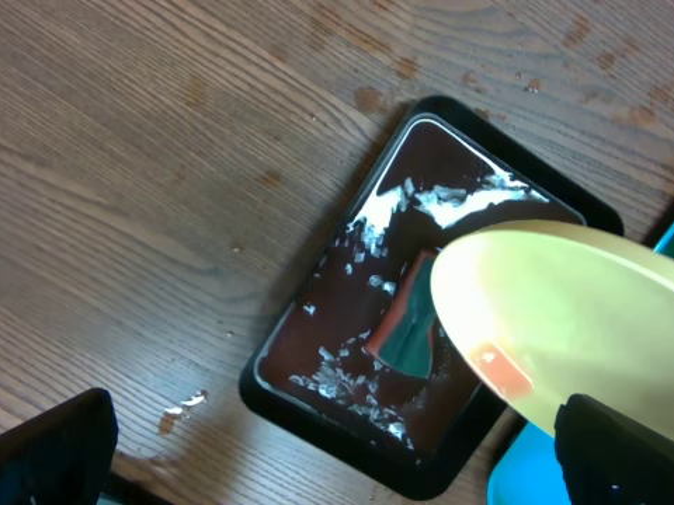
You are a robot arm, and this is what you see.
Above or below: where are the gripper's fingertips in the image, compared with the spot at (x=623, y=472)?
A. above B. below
A
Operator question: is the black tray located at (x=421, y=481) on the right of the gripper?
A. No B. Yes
B
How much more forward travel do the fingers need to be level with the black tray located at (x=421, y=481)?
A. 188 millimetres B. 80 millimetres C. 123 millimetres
A
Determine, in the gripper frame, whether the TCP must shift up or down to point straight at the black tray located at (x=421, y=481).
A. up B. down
B
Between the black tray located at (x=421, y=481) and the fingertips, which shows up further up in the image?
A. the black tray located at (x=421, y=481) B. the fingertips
B
